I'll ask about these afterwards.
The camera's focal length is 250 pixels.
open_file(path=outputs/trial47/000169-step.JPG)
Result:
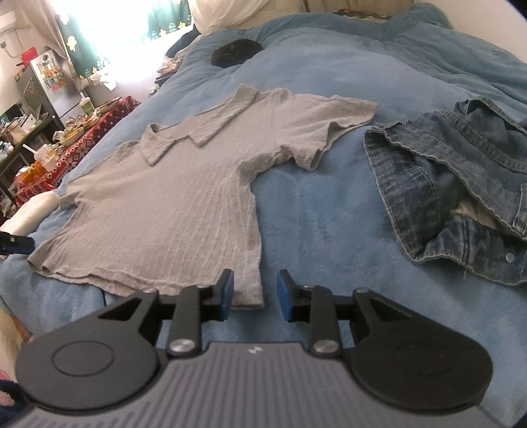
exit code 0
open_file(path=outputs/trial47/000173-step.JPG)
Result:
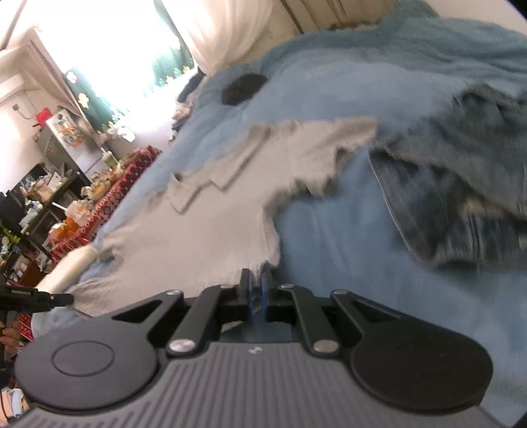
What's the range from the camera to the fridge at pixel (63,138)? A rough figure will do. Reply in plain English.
The fridge at pixel (63,138) appears at a camera distance of 83 inches.
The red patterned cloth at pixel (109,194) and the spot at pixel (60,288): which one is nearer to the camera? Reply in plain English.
The red patterned cloth at pixel (109,194) and the spot at pixel (60,288) differ in depth, and the closer of them is the spot at pixel (60,288).
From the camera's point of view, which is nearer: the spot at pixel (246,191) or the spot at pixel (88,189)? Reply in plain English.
Measured from the camera, the closer of the spot at pixel (246,191) and the spot at pixel (88,189) is the spot at pixel (246,191).
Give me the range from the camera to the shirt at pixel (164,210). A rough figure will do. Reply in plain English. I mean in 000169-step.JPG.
The camera is separated from the shirt at pixel (164,210) by 11 inches.
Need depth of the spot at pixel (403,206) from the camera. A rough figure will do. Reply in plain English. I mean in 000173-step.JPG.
Along the camera's viewing axis, the spot at pixel (403,206) is 6 inches out.
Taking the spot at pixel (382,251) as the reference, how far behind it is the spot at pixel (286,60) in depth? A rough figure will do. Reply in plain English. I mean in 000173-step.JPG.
The depth gap between the spot at pixel (382,251) and the farther spot at pixel (286,60) is 36 inches.
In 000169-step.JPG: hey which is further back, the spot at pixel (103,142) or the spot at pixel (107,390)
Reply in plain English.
Ranking the spot at pixel (103,142) and the spot at pixel (107,390) by depth, the farther comes out as the spot at pixel (103,142).
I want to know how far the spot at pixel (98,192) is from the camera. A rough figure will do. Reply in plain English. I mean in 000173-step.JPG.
The depth of the spot at pixel (98,192) is 55 inches.
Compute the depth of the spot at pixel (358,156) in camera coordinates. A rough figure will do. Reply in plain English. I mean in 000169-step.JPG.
The spot at pixel (358,156) lies at roughly 8 inches from the camera.
